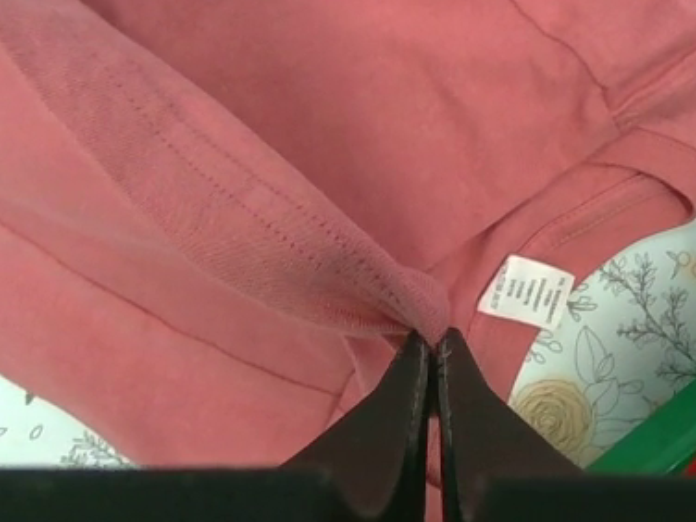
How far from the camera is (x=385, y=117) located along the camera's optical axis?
0.282 metres

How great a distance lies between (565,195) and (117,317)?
0.589 ft

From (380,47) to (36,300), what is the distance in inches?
6.23

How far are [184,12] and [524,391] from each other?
20.2 cm

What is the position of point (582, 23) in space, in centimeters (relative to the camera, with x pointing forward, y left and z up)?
(27.1, -9.0, 9.2)

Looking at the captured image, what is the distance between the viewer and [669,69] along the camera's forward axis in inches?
10.61

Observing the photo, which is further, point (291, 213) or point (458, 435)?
point (291, 213)

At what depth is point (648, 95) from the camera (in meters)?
0.271

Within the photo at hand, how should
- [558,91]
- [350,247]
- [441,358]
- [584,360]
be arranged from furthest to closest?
[584,360] > [558,91] > [350,247] > [441,358]

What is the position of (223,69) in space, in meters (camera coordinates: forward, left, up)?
(0.279, 0.046, 0.072)

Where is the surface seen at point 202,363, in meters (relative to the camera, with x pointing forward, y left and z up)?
(0.281, 0.053, -0.038)

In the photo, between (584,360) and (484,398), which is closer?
(484,398)

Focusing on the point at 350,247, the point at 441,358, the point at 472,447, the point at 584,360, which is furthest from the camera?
the point at 584,360

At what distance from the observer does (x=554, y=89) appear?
274 millimetres

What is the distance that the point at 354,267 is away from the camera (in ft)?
0.468

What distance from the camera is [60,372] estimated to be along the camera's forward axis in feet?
0.943

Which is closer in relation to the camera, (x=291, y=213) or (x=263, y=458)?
(x=291, y=213)

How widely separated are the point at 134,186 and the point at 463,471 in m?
0.105

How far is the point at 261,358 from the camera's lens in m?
0.274

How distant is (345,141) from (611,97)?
0.344 ft

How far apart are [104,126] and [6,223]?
0.134m

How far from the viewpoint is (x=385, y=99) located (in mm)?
281

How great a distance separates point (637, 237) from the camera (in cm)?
29.1
